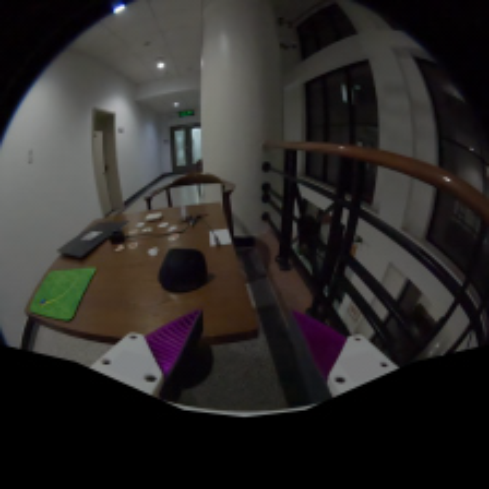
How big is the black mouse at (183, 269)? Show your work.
Actual span ≈ 8.4 cm
Opposite edges: (183, 249), (183, 291)
Span in pixels = 291 - 249 = 42 px
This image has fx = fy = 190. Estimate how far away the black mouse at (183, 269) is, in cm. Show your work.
Distance = focal length × actual span / span in pixels = 190 × 8.4 / 42 = 38.0 cm
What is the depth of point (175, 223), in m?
0.68
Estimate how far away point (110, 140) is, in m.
2.54
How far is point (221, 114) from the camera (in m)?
1.38
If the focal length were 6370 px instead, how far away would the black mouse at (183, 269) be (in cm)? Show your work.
Distance = focal length × actual span / span in pixels = 6370 × 8.4 / 42 = 1274.0 cm
